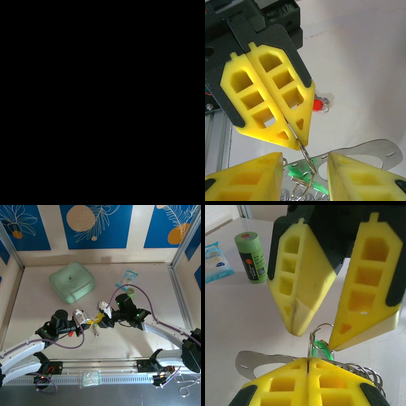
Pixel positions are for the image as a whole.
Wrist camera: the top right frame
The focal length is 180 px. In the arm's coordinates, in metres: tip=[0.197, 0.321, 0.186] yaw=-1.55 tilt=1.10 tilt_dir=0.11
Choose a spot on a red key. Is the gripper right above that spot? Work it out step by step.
Red key: at (317, 105)
Going straight down, the gripper lands at: (325, 198)
Error right in the image ~ -0.006 m
Error up in the image ~ 0.144 m
Image right, in the arm's axes = (cos(yaw), sin(yaw)) = (cos(-1.55), sin(-1.55)) = (0.021, -1.000)
Image up, in the arm's axes = (-sin(yaw), cos(yaw)) = (1.000, 0.021)
Move = error right * image right + error up * image up = -0.006 * (0.021, -1.000) + 0.144 * (1.000, 0.021) = (0.144, 0.009) m
New position = tip + move = (0.197, 0.321) + (0.144, 0.009) = (0.341, 0.330) m
Distance to move = sqrt(0.144**2 + 0.009**2) = 0.144 m
Lined up (within 0.02 m)? 0.144 >= 0.02, so no
